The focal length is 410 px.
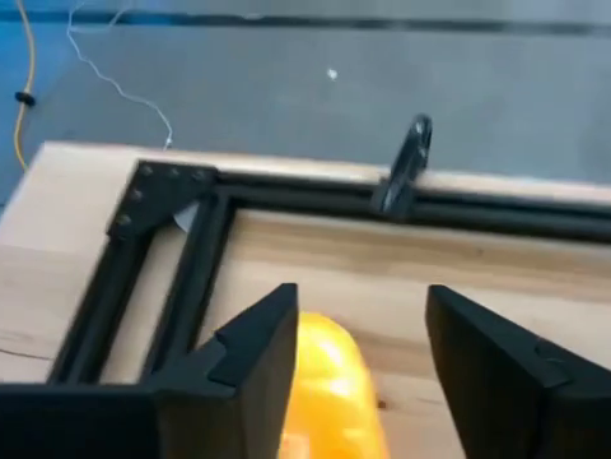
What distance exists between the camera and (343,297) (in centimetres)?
25.4

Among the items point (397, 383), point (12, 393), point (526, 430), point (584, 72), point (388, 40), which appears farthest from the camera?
point (388, 40)

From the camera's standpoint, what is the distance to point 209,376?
61 millimetres

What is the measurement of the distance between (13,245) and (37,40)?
1.888 metres

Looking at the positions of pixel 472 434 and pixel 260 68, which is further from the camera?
pixel 260 68

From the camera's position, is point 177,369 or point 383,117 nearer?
point 177,369

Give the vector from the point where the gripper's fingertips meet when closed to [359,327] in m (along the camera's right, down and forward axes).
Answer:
(0.015, 0.038, 0.136)

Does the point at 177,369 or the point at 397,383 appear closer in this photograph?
the point at 177,369

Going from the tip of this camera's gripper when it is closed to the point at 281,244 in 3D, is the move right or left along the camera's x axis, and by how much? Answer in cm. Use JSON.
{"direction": "left", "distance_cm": 3.2}

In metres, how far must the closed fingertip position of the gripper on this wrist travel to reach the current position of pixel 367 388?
0.108

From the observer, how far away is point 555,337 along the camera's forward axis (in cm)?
22.3

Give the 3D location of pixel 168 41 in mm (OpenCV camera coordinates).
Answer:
(-530, -732, 1641)

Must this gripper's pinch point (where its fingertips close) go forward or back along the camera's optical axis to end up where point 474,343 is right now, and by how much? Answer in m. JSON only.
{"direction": "back", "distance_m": 0.034}

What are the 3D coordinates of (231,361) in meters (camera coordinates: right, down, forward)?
(-0.012, 0.021, 0.066)

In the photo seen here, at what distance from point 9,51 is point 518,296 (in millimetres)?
2170

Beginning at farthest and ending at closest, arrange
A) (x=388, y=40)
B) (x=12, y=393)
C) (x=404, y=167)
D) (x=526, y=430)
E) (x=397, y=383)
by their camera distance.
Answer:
1. (x=388, y=40)
2. (x=404, y=167)
3. (x=397, y=383)
4. (x=526, y=430)
5. (x=12, y=393)

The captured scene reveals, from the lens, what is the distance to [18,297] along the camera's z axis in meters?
0.286

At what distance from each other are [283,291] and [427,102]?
131.3cm

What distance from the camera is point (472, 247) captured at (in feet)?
0.831

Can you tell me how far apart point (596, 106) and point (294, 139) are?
2.989ft

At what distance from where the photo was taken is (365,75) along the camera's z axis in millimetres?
1386

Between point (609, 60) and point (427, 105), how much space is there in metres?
0.590

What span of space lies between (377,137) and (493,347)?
1244 mm

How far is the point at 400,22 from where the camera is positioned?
1.471 meters

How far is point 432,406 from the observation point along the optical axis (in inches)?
8.61

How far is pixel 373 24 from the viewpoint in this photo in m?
1.492

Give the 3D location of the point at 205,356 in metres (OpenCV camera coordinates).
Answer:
(-0.016, 0.021, 0.068)
